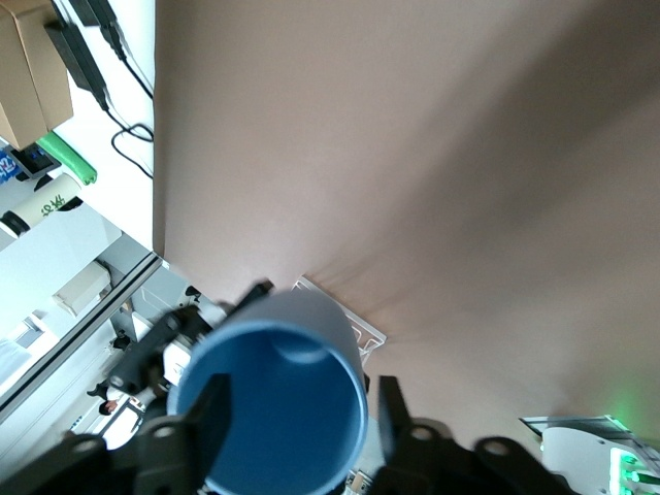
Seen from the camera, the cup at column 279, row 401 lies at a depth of 21 centimeters.
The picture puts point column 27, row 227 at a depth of 110 centimeters.
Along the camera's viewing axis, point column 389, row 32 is 40 centimeters out.
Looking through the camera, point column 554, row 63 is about 35 centimeters away.
